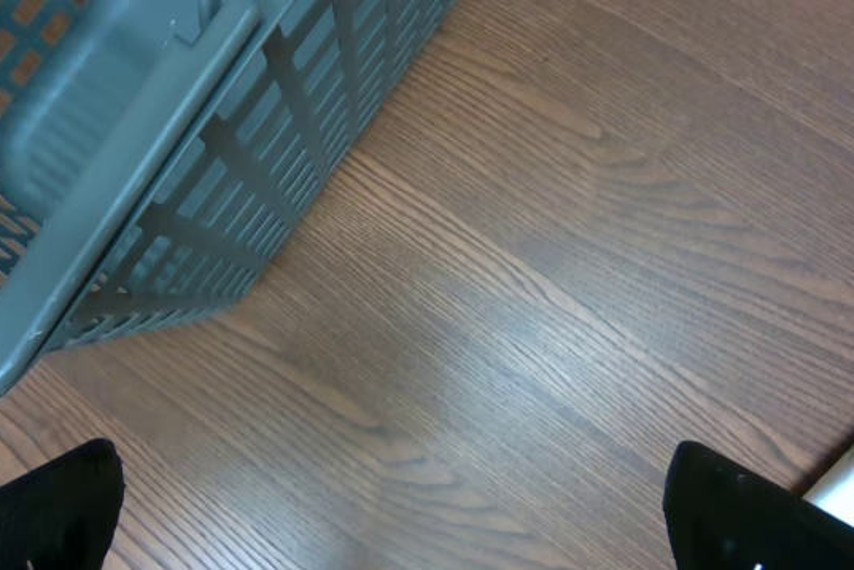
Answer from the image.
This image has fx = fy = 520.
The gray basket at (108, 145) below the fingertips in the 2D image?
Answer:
No
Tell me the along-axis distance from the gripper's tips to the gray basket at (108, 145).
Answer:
0.072 metres
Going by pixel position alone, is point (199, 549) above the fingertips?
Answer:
No
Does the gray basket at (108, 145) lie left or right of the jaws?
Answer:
Left
